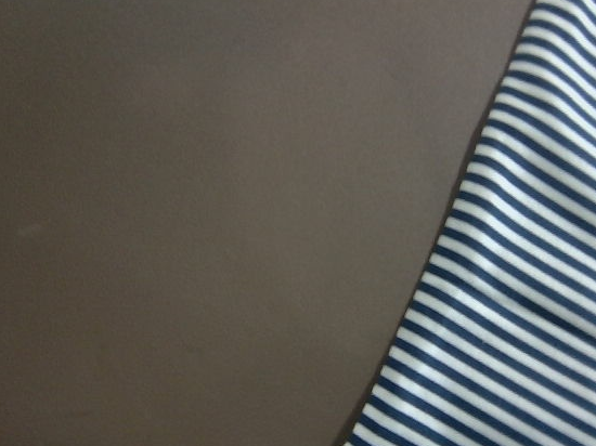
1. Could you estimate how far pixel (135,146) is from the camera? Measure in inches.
6 inches
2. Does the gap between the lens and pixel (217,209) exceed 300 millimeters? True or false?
false
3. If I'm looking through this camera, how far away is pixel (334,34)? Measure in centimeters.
16 centimeters
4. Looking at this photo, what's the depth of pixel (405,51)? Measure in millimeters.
161 millimeters
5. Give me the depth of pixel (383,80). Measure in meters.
0.16 meters
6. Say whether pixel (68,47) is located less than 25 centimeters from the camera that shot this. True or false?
true
